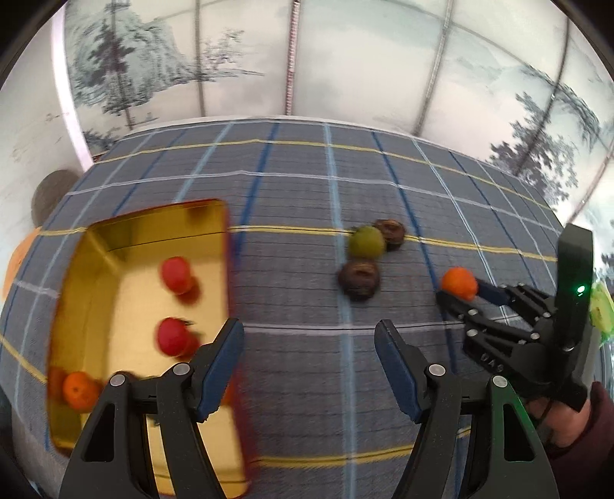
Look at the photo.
Question: How far is the surface at [398, 437] from where the picture was taken? In cm, please. A rough figure will do. Format: JSON
Answer: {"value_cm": 14}

Question: Next, the distance between the surface at [252, 367] and the surface at [182, 280]. In cm, please. A rough figure will do. Format: JSON
Answer: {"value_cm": 9}

Question: Along the viewing direction, how far away is the surface at [431, 305]? In cm, please. A rough figure will do. Format: JSON
Answer: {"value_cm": 21}

Question: how far apart the surface at [499, 248] and the surface at [399, 205]
In cm, please. A rough figure will do. Format: JSON
Answer: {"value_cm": 18}

